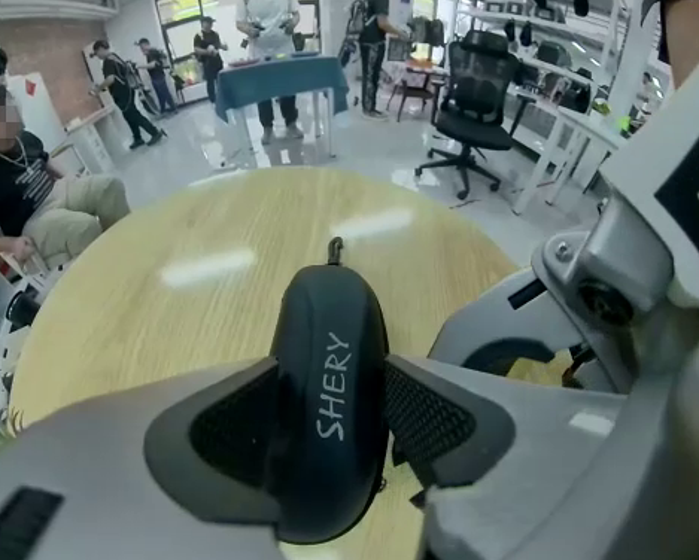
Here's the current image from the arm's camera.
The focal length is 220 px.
- sensor-to-spot at pixel <355, 105> distance: 262 centimeters
- depth to the spot at pixel <245, 243>: 23 centimeters
- measured distance the spot at pixel <355, 105> to the spot at pixel <252, 72>: 212 centimeters
- measured depth of the spot at pixel <188, 107>: 339 centimeters
- spatial distance the spot at pixel <201, 142> to the spot at pixel <188, 107>: 306 centimeters
- the spot at pixel <252, 72> camera depth: 101 centimeters
